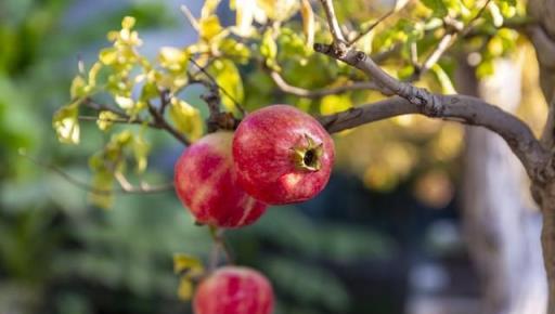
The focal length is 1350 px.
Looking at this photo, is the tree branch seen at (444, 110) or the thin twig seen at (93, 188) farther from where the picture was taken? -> The thin twig is further away.
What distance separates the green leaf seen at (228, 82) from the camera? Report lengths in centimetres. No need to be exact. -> Maybe 128 cm.
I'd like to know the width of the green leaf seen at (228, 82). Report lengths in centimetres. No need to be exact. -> 2 cm or so.
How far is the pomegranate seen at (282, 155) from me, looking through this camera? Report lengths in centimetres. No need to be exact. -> 102 cm or so.
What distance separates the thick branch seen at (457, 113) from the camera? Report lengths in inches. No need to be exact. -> 42 in.
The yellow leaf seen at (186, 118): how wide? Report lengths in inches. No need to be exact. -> Maybe 1 in.
